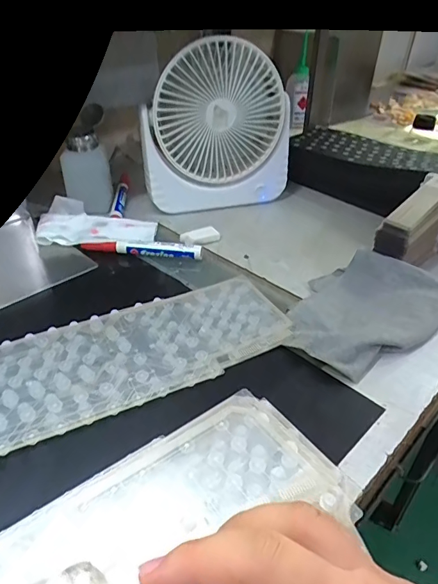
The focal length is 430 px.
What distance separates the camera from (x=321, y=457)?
11.41 inches

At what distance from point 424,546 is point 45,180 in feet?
4.062

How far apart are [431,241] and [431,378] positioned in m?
0.214

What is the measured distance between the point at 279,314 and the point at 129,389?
15.1 centimetres

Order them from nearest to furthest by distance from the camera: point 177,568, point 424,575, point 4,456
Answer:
1. point 177,568
2. point 4,456
3. point 424,575

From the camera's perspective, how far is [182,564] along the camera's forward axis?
0.506ft

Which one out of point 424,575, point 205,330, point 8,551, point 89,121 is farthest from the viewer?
point 424,575

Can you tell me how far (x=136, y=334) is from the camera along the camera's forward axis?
383mm

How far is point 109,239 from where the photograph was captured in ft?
1.664

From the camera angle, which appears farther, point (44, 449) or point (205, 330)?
point (205, 330)

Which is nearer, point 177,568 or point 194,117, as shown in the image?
point 177,568

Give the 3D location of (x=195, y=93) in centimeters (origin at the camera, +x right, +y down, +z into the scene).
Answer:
(-2.8, -23.9, 52.0)

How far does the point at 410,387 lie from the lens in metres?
0.346

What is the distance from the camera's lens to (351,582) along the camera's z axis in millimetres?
152

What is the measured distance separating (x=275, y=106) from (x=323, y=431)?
0.410 m

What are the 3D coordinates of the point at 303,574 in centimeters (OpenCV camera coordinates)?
(2.9, 9.6, 14.7)

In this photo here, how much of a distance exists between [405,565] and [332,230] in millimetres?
1024

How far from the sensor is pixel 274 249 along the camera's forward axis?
515 mm

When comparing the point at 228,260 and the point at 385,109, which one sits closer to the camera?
the point at 228,260

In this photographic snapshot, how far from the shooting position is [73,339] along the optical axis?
378 mm

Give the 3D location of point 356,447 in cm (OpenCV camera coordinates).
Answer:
(9.6, 10.8, 29.9)

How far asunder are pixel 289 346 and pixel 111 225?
28.7 centimetres

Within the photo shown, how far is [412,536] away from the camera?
112.9 cm
